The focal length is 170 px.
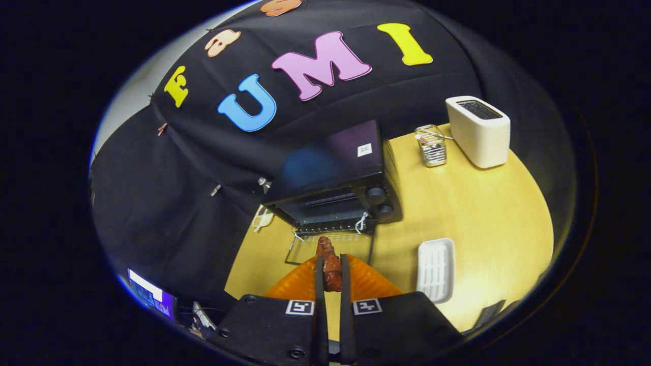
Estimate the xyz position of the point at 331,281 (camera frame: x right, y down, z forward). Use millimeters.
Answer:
(0, 72, 98)

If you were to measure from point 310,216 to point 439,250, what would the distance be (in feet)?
1.281

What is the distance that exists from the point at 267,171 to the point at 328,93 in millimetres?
644

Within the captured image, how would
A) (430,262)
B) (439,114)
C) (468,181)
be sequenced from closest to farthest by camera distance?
(430,262) < (468,181) < (439,114)

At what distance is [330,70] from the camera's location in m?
0.511

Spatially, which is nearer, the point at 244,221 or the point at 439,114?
the point at 439,114

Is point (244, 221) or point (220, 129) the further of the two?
point (244, 221)

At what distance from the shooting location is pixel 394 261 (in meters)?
0.313

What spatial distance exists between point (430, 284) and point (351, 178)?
11.06 inches

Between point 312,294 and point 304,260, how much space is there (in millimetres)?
416

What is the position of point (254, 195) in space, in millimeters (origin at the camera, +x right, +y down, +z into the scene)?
(-551, 51, 1111)

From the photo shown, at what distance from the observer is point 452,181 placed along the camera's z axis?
35.6 cm

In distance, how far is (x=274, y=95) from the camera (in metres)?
0.624

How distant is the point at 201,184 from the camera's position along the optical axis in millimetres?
942

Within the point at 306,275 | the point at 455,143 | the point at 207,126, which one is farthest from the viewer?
the point at 207,126

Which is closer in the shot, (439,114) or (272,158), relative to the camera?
(439,114)

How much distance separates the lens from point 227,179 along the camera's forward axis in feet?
3.297

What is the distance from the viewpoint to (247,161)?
3.049 ft

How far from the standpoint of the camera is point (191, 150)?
82.4cm

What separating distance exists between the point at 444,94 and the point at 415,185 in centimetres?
54.8

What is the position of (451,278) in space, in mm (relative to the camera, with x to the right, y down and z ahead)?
(223, 187, 200)

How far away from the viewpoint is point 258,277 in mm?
487

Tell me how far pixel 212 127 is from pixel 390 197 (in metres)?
1.049
